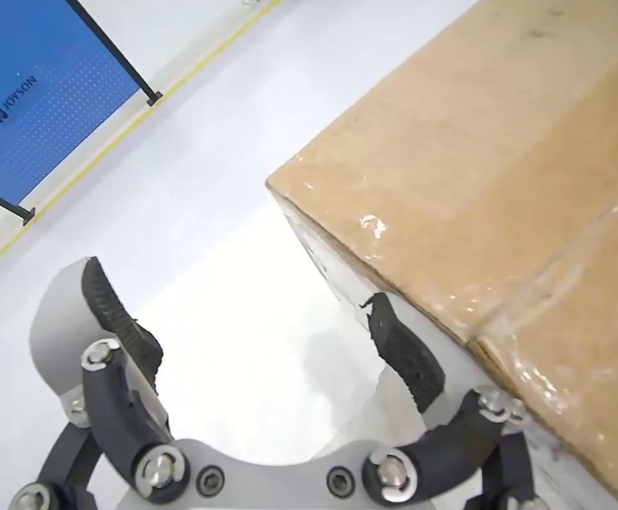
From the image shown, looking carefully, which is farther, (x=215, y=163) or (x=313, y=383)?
(x=215, y=163)

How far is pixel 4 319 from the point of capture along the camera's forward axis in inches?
66.49

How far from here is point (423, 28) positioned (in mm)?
1589

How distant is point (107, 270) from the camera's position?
4.992ft

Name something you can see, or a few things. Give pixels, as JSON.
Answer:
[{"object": "box wall", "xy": [523, 180]}]

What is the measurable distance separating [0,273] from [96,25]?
76.14 inches

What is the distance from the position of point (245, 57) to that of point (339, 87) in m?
0.99

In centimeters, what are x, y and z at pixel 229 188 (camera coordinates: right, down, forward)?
(-38.8, -32.3, 148.0)

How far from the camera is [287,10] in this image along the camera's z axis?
2283 mm

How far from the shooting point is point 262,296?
111.2cm

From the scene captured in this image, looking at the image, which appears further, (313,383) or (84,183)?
(84,183)

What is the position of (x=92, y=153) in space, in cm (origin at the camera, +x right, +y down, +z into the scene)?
(-178.8, -85.1, 236.3)

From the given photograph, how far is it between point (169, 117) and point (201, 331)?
172.5 cm

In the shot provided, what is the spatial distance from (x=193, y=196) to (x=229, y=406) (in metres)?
1.05

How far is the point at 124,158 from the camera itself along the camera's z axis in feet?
6.83

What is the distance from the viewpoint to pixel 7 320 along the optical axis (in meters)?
1.67

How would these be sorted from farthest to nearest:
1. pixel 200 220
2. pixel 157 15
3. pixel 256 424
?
pixel 157 15
pixel 200 220
pixel 256 424

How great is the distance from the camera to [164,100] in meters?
2.32
